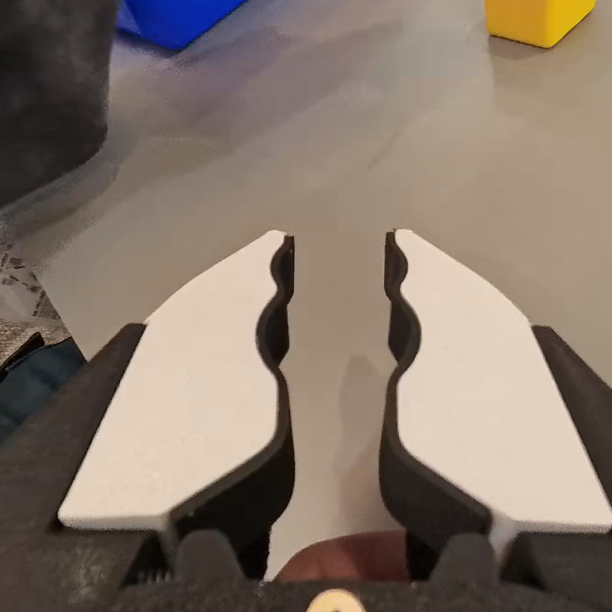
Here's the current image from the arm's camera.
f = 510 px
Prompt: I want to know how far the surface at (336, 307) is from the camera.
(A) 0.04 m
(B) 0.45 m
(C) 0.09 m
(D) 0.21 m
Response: D

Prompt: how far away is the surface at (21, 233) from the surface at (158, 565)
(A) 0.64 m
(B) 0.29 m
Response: B

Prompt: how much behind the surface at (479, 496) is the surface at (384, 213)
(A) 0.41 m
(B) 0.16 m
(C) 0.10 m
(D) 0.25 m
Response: B

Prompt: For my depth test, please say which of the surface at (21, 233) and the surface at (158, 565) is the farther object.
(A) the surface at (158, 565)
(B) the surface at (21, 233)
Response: B

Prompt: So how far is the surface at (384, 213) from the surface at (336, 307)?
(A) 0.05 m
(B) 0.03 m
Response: A

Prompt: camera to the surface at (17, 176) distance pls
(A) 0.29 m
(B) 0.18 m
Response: A

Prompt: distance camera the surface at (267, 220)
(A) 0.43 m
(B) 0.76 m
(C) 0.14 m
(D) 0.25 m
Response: D

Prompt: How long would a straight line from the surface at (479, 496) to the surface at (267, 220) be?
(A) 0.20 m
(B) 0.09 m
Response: A

